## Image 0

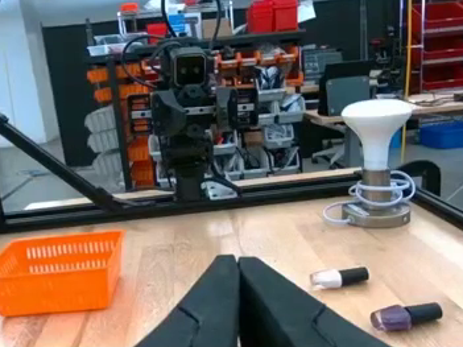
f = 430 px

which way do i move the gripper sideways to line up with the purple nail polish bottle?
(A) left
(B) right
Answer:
(B) right
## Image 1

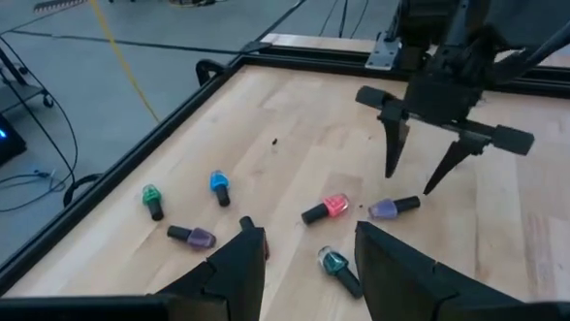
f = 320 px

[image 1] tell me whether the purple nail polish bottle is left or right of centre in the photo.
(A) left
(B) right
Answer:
(A) left
